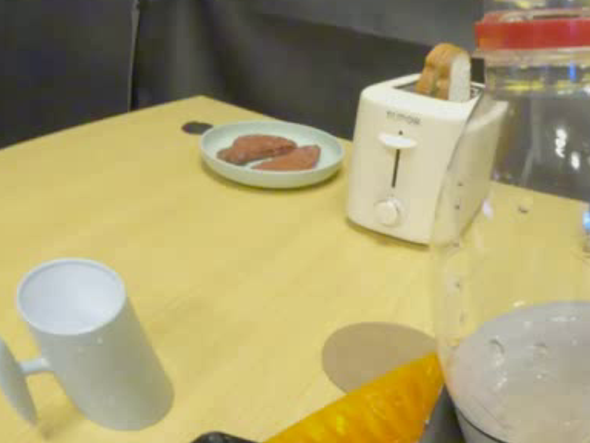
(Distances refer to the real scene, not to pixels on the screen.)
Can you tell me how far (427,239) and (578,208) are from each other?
44.0 centimetres

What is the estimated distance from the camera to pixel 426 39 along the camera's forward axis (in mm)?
762

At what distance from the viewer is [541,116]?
0.258 ft

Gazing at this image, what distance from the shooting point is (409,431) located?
0.11 m

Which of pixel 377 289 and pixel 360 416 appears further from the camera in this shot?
pixel 377 289

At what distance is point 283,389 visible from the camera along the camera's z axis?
348 millimetres

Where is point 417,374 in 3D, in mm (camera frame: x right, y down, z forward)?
(30, 48, 132)

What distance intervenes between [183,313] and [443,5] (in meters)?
0.66

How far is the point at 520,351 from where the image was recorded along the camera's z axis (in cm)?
8.7

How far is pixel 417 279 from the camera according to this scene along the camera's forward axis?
1.513 ft

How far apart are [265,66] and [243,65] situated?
0.188 feet

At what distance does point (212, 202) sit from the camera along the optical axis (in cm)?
60.0

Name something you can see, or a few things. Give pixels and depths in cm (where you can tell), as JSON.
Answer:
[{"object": "white toaster", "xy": [404, 160], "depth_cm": 47.9}, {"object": "plate", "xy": [271, 153], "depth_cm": 70.6}, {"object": "round brown coaster", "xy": [374, 353], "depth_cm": 37.5}, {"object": "white cup", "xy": [89, 345]}, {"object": "wooden table", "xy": [189, 260], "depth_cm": 49.1}, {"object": "bottle", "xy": [570, 260], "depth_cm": 7.8}]

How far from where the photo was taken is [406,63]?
0.79 m

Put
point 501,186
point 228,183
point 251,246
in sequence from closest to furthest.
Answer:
point 501,186 → point 251,246 → point 228,183

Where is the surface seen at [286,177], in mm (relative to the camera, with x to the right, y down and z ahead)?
(-11, -59, 627)

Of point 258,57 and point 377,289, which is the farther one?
point 258,57

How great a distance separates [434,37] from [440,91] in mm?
314
